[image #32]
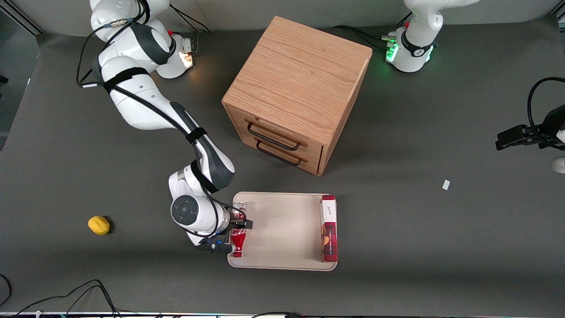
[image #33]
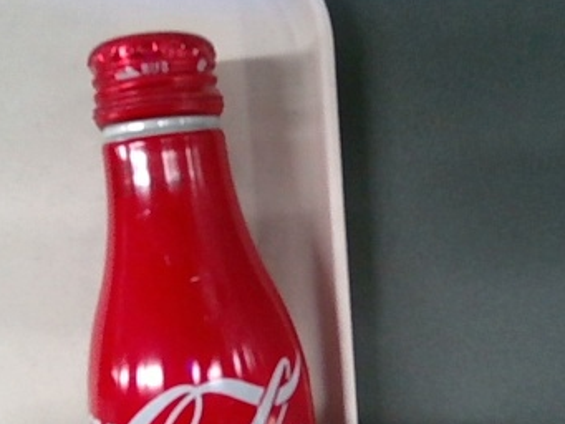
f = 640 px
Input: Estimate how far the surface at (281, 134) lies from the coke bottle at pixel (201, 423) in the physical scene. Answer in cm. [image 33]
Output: 7.9
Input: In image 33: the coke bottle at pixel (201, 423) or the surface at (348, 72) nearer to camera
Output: coke bottle at pixel (201, 423)
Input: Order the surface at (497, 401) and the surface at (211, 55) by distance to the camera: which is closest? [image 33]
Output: surface at (211, 55)
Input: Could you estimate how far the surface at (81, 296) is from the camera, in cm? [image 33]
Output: 17.9
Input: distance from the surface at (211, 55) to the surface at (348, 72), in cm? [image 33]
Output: 4.1
